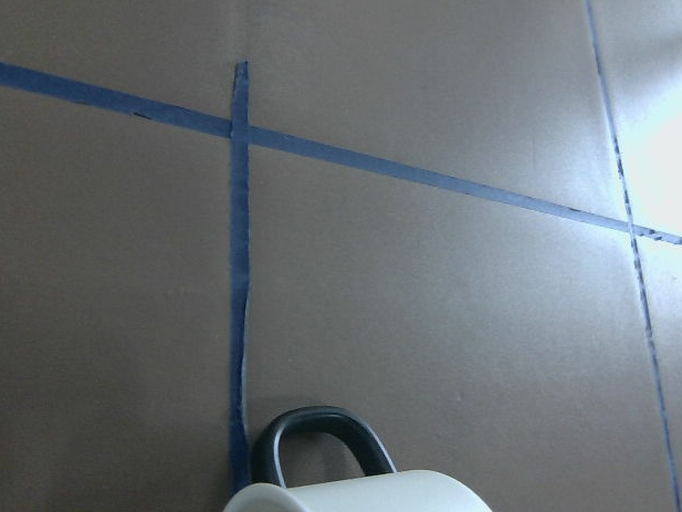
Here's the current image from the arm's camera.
How far does the spot at pixel column 511, row 34 lie from the point of view of this shot? Round it.

Approximately 0.43 m.

Is the distance from the camera to the spot at pixel column 489, row 500 greater than the distance to the spot at pixel column 223, row 104? Write 1 for yes and 0 for no.

1

How far away from the viewer does the spot at pixel column 296, row 127 sit? Round it.

Approximately 0.27 m.

Find the distance between the spot at pixel column 517, row 187 and the camera. Round it.

Approximately 0.39 m.

Guess how far the spot at pixel column 654, row 309 is from the lens. Round it.

Approximately 0.48 m.

